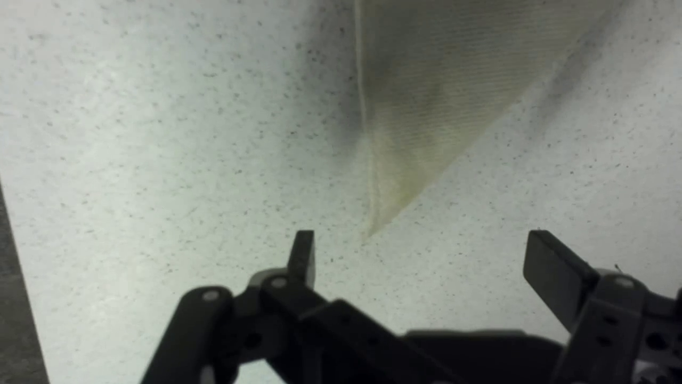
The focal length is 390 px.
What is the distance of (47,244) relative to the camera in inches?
7.74

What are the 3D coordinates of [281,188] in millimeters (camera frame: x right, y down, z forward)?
(-31, -3, 198)

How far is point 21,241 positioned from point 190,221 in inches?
3.18

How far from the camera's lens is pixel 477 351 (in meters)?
0.09

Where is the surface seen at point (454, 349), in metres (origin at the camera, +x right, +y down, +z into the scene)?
(0.026, 0.036, 0.091)

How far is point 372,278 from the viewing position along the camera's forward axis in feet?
0.85

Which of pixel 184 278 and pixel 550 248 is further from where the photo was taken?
pixel 184 278

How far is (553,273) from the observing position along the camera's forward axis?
0.14m

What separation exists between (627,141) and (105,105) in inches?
10.24

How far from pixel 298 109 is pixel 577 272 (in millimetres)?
123

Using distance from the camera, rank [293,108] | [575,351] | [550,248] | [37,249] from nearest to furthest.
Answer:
[575,351], [550,248], [293,108], [37,249]

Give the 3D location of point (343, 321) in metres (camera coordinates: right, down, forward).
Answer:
(0.000, 0.030, 0.091)

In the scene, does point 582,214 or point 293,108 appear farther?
point 582,214

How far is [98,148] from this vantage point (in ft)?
0.55

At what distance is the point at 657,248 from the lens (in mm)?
292

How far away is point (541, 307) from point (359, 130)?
0.24 m

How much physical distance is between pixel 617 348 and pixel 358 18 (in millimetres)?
131

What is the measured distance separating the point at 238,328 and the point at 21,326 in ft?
6.62

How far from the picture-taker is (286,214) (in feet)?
0.69

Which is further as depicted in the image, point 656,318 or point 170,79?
point 170,79

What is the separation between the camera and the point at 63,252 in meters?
0.20

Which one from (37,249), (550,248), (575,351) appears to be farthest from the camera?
(37,249)

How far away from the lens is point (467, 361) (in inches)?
3.43
